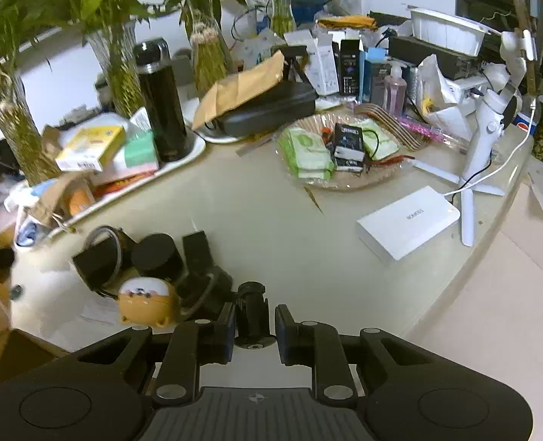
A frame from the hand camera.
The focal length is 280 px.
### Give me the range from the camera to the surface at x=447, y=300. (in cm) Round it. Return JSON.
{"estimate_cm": 30}

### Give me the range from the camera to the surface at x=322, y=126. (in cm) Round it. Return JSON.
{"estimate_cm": 55}

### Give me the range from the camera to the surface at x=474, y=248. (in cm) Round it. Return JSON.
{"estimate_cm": 34}

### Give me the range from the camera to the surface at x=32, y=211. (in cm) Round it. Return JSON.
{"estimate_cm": 36}

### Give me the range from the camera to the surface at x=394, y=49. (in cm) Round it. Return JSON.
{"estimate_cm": 60}

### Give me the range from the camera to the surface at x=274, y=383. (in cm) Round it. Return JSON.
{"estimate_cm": 24}

